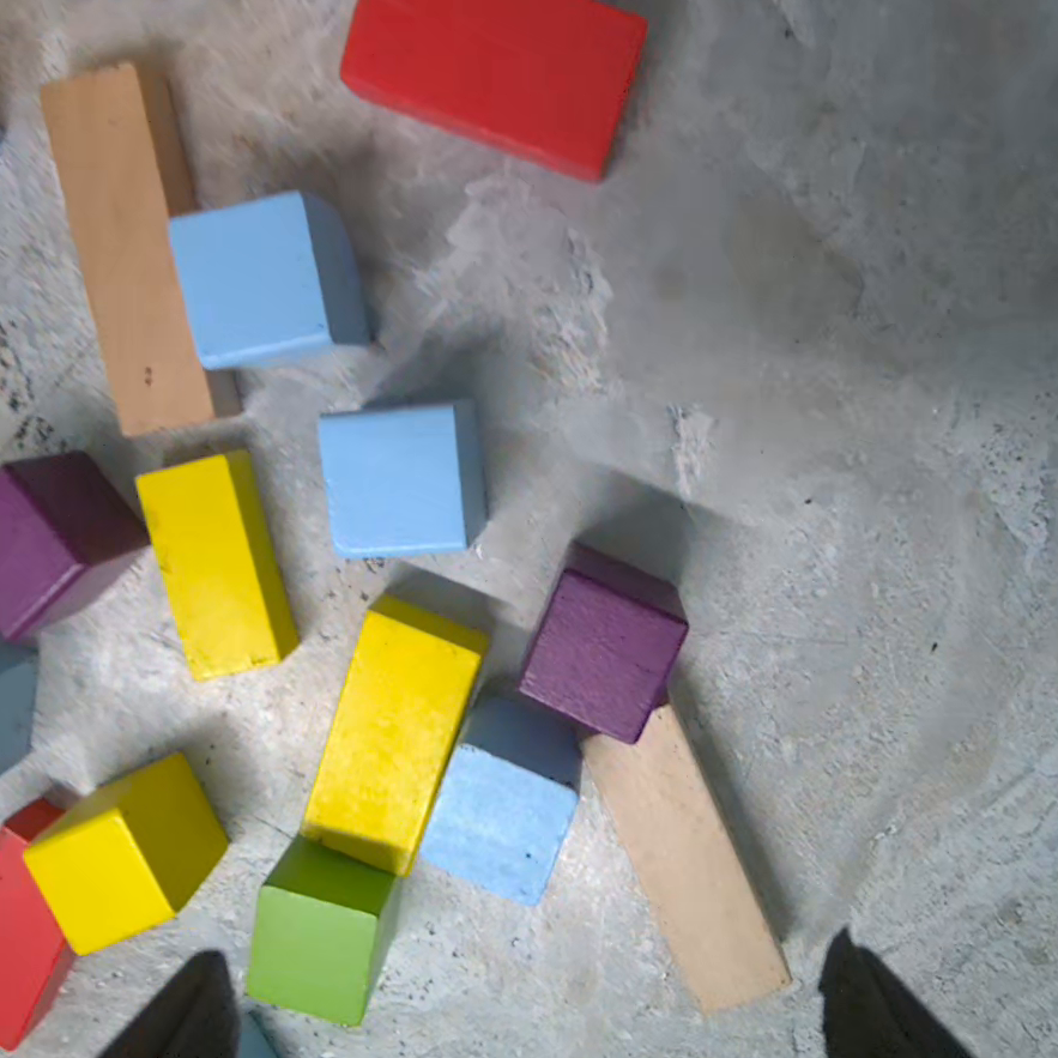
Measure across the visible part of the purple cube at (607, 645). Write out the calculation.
Physical span ≈ 2.9 cm
Edges: (542, 619), (670, 672)
Span in the image = sqrt((670 - 542)^2 + (672 - 619)^2) = 139 px
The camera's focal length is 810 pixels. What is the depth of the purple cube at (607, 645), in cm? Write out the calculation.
Distance = focal length * physical span / span in the image = 810 * 2.9 / 139 = 16.9 cm
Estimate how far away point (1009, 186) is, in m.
0.175
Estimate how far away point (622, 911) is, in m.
0.216
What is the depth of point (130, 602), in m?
0.215
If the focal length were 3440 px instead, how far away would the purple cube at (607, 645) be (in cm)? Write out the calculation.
Distance = focal length * physical span / span in the image = 3440 * 2.9 / 139 = 71.8 cm
